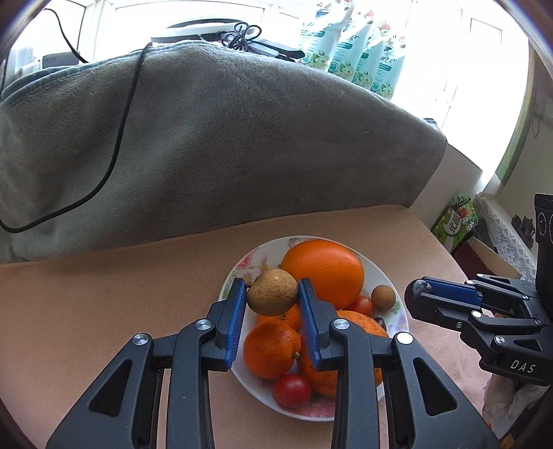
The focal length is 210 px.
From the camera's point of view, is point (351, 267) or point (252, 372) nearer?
point (252, 372)

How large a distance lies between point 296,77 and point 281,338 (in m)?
0.197

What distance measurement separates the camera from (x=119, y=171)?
12.9 centimetres

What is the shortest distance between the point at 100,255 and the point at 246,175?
179 mm

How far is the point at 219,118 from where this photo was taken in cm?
13.7

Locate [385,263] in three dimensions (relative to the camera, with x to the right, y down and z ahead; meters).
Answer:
(0.156, 0.047, 0.262)

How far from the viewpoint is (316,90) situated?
0.512 ft

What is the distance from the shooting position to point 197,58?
0.361 feet

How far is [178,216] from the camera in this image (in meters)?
0.181

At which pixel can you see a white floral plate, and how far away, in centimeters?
[238,271], 18.0 centimeters

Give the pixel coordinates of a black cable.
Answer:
(114,155)

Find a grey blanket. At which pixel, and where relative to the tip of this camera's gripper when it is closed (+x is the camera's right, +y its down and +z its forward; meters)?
[242,155], offset (-0.025, -0.096, 0.036)

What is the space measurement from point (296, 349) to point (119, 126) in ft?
0.622

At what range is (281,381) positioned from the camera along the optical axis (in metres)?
0.109

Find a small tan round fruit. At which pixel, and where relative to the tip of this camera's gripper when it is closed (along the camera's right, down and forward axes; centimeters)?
(272, 292), offset (0.0, -0.2, -2.2)

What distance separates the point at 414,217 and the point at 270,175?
1.143 ft

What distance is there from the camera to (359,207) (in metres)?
0.331

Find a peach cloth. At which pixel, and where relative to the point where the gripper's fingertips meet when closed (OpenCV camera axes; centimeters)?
[104, 293], offset (-16.3, 2.7, 2.1)

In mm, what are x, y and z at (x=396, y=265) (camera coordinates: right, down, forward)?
(177, 51, 264)

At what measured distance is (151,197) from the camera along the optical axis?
0.150 metres

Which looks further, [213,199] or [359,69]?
[359,69]

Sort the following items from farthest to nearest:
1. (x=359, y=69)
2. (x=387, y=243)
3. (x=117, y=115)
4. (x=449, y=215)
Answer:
(x=449, y=215)
(x=359, y=69)
(x=387, y=243)
(x=117, y=115)
